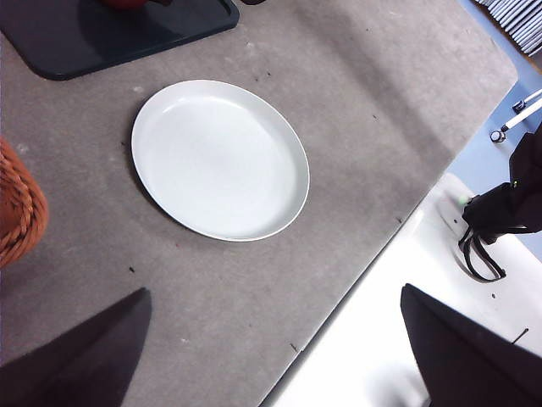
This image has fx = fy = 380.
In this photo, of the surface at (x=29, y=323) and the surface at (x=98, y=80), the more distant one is the surface at (x=98, y=80).
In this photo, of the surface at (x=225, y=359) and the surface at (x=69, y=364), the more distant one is the surface at (x=225, y=359).
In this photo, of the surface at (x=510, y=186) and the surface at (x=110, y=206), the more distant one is the surface at (x=510, y=186).
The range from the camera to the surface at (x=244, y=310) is 14 in.
